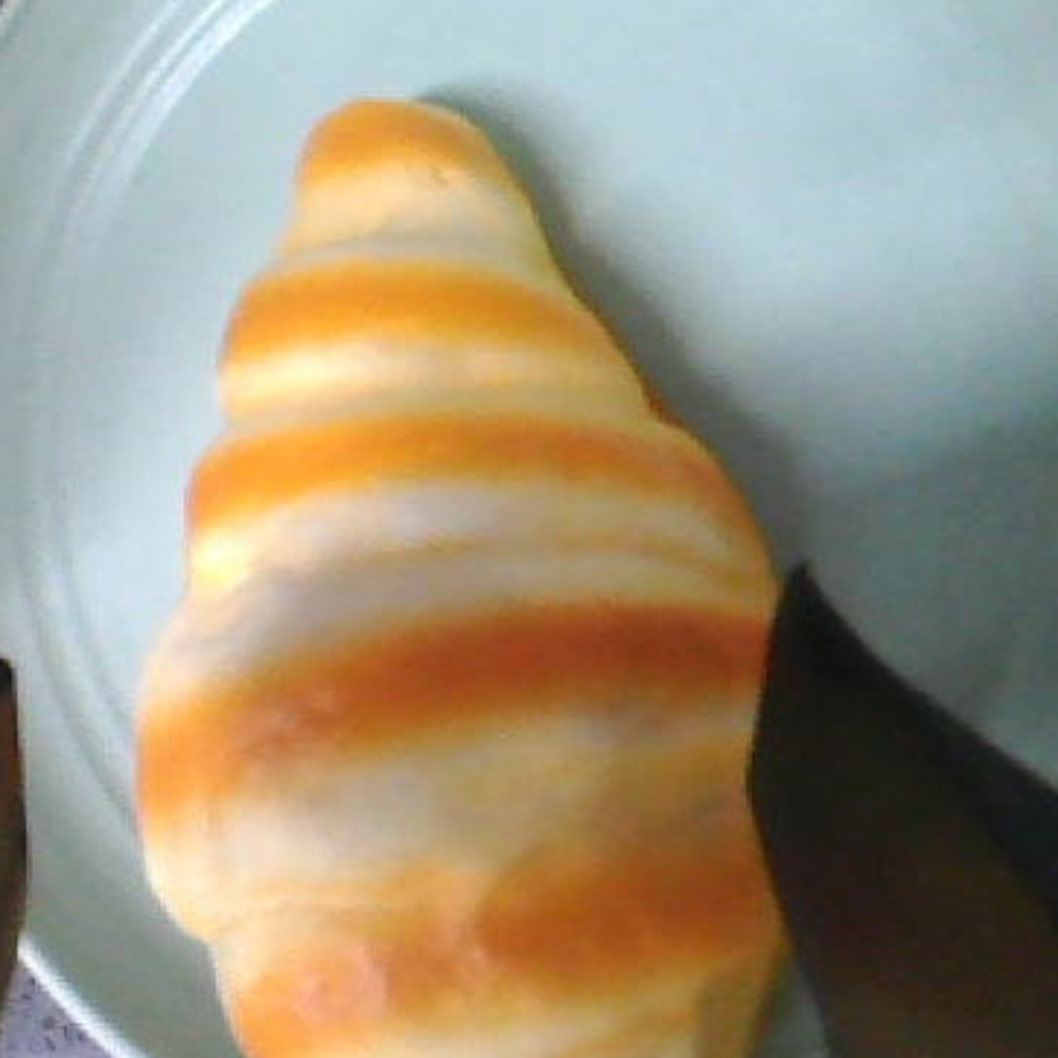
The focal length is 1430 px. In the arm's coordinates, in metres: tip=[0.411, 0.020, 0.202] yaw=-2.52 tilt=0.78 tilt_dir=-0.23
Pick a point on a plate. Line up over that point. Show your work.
Plate: at (797, 71)
Where the gripper would land: (518, 731)
Gap right in the image ≈ 0.015 m
Gap up in the image ≈ 0.080 m
Image right, in the arm's axes = (cos(yaw), sin(yaw)) = (cos(-2.52), sin(-2.52)) = (-0.813, -0.582)
Image up, in the arm's axes = (-sin(yaw), cos(yaw)) = (0.582, -0.813)
Move = gap right · image right + gap up · image up = 0.015 · (-0.813, -0.582) + 0.080 · (0.582, -0.813) = (0.034, -0.074) m
New position = tip + move = (0.411, 0.020) + (0.034, -0.074) = (0.445, -0.054) m
Distance to move = √(0.034² + (-0.074)²) = 0.081 m
Lined up to begin with (within 0.02 m)? 0.081 ≥ 0.02, so no
